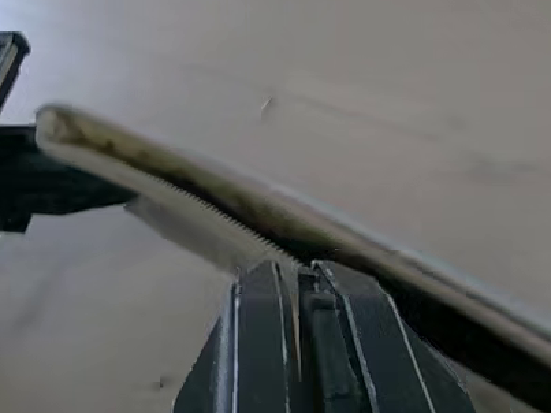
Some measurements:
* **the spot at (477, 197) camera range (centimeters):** 29.7
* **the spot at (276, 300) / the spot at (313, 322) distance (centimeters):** 0.6
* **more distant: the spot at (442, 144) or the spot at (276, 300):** spot at (442, 144)
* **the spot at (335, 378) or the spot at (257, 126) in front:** spot at (335, 378)
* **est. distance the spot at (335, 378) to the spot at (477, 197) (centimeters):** 25.5
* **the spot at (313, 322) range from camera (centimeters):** 7.2
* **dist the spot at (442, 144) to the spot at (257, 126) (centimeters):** 11.9
